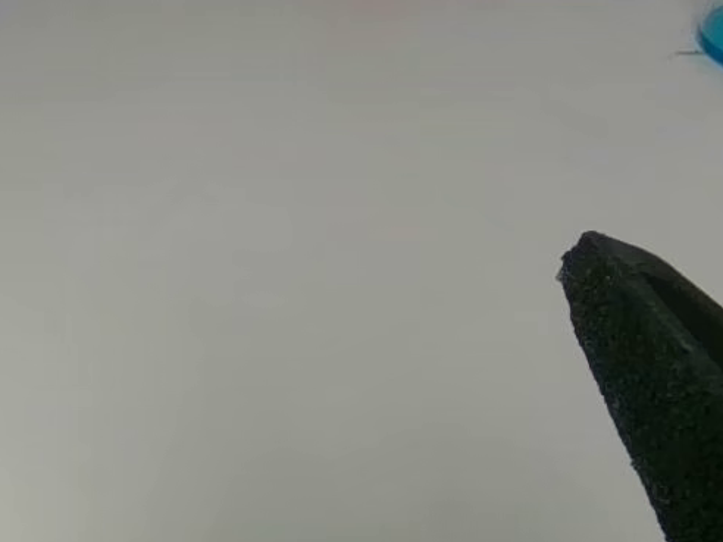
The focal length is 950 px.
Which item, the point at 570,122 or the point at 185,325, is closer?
the point at 185,325

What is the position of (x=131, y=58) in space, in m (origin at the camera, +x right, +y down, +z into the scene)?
(-0.117, -0.110, 0.476)

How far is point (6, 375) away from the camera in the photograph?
321mm

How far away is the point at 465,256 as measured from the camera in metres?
0.399

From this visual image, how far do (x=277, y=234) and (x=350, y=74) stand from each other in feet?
0.412

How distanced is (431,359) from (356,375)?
0.095ft

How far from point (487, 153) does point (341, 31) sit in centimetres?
11.9

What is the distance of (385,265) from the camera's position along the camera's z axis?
39.0 cm

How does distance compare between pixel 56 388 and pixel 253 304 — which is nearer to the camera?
pixel 56 388

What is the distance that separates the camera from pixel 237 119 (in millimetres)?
448

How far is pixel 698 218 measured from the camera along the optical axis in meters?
0.433

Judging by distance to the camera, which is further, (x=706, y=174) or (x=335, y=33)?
(x=335, y=33)

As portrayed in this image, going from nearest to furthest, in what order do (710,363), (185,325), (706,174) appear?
1. (710,363)
2. (185,325)
3. (706,174)

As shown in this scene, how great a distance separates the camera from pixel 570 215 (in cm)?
42.5

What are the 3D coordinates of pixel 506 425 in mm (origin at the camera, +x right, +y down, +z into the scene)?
(47, 53, 341)

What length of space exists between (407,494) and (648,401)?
0.680 ft

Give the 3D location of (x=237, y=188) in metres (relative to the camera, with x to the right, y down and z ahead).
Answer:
(-0.054, -0.036, 0.412)

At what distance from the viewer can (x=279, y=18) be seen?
1.705 ft

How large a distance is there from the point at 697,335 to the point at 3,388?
0.261 meters

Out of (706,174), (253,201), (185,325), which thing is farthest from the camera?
(706,174)

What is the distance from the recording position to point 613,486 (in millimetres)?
330

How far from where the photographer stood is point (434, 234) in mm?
407

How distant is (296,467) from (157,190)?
0.149 m
